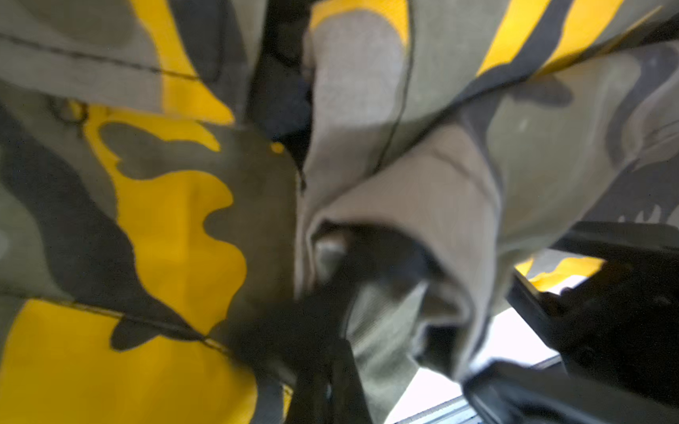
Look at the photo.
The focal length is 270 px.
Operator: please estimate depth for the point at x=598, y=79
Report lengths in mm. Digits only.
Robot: 95
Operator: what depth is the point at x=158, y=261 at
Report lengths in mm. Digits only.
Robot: 84
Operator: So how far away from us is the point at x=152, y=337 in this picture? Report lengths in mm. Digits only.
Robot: 83
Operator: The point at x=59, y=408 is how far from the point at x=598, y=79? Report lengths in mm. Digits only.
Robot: 188
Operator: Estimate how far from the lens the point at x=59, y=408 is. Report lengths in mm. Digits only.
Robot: 67
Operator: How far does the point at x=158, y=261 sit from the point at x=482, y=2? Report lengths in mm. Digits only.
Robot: 114
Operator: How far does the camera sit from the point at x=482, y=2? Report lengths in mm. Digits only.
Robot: 65
